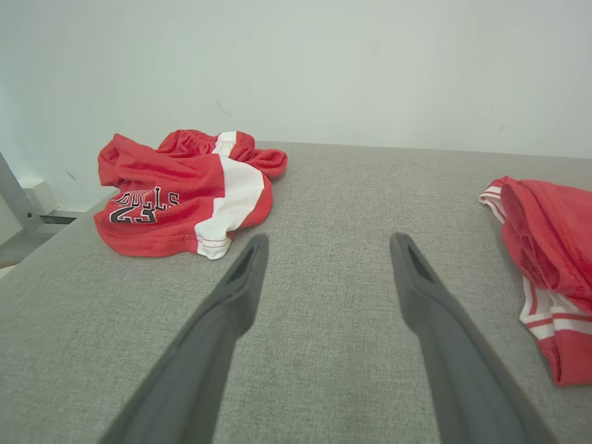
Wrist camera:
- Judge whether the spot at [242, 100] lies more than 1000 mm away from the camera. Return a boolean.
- false
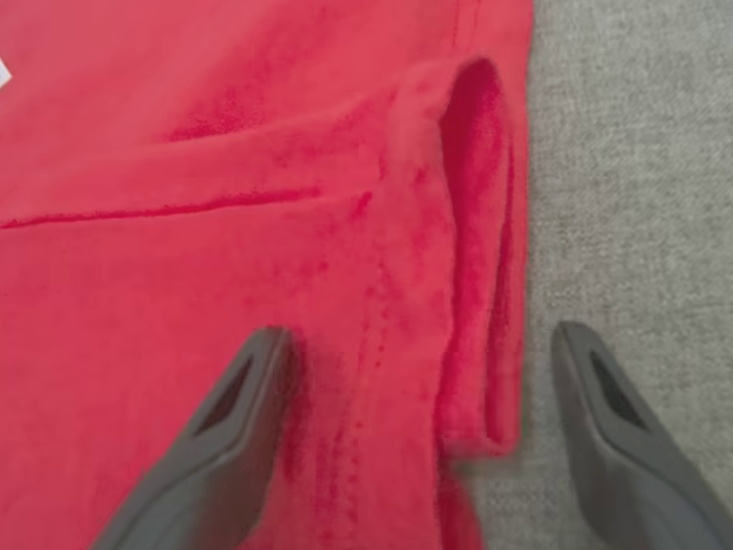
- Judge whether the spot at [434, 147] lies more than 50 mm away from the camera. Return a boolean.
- true
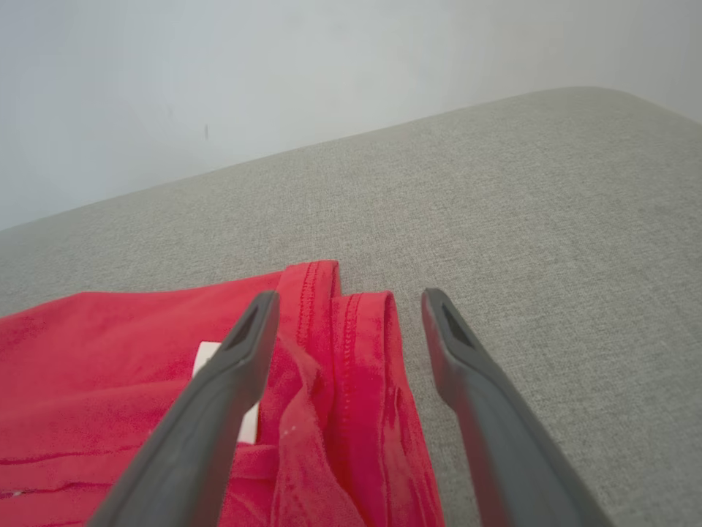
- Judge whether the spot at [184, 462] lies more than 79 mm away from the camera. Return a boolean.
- false
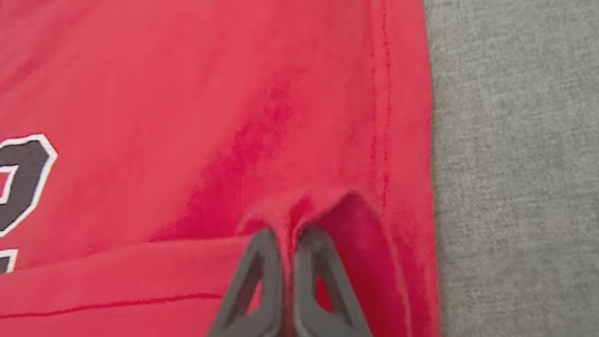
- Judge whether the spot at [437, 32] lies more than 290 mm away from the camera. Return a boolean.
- false
